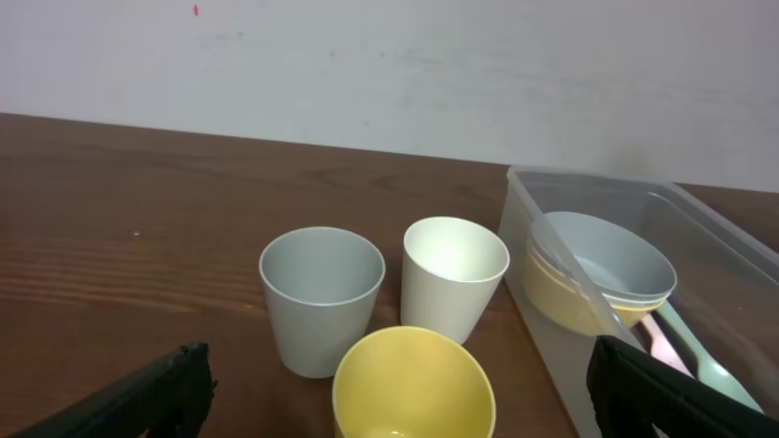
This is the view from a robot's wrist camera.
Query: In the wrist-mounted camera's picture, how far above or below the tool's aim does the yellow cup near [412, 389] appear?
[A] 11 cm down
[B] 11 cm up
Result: [A] 11 cm down
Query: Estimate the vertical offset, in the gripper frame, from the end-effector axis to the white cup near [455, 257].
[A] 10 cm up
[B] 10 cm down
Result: [B] 10 cm down
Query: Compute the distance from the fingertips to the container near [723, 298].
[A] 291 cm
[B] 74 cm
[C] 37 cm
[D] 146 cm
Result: [C] 37 cm
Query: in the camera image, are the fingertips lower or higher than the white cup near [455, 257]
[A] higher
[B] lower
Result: [B] lower
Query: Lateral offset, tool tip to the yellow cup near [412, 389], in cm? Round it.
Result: 1 cm to the right.
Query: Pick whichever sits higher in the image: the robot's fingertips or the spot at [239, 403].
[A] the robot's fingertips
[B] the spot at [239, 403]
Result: [A] the robot's fingertips
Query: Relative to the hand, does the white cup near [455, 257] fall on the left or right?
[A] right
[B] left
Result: [A] right
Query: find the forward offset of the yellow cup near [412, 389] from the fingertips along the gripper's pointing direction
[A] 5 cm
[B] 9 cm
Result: [B] 9 cm
